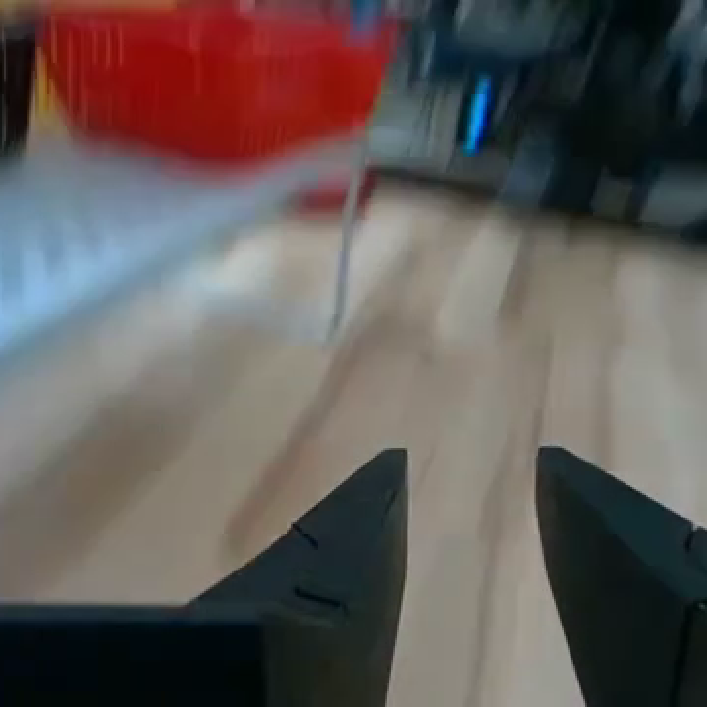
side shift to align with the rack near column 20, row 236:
Left by 0.133 meters.
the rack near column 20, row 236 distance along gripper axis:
0.099 meters.
